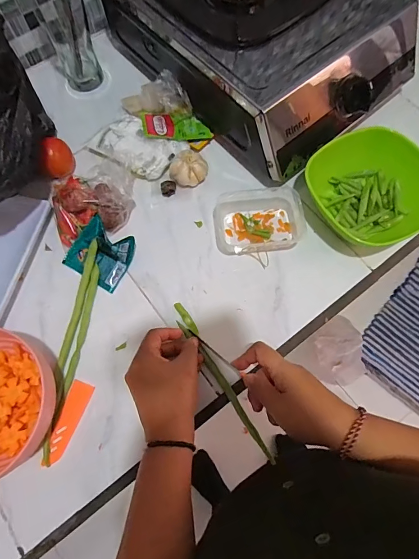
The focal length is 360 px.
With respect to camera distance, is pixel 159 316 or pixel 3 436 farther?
pixel 159 316

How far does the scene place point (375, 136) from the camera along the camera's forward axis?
45.9cm

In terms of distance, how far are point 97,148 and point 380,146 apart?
0.382m

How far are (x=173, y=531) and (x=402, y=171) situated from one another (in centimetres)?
47.2

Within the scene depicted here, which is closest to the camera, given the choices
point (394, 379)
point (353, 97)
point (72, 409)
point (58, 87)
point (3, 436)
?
point (3, 436)

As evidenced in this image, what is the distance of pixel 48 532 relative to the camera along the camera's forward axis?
36.4cm

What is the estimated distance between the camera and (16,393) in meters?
0.367

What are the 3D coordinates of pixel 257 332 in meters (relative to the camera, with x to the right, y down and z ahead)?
(0.058, 0.064, 0.431)

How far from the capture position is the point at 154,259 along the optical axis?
46.1 cm

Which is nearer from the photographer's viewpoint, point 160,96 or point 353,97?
point 353,97

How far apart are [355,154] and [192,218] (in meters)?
0.239

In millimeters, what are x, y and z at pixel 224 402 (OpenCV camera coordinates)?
(17, 139, 404)

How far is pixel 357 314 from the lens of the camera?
123.5cm

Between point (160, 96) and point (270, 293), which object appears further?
point (160, 96)

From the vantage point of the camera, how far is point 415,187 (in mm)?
451

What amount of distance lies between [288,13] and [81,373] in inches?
21.31

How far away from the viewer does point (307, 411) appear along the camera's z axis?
0.332m

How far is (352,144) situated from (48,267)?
1.430ft

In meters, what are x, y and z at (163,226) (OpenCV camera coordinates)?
(-0.062, -0.072, 0.479)

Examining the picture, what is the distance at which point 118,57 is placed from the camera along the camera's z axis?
1.909 feet

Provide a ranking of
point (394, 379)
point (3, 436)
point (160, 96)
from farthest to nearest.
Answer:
point (394, 379) > point (160, 96) > point (3, 436)

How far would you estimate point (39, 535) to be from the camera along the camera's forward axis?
362mm

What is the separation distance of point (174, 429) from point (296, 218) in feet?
0.990
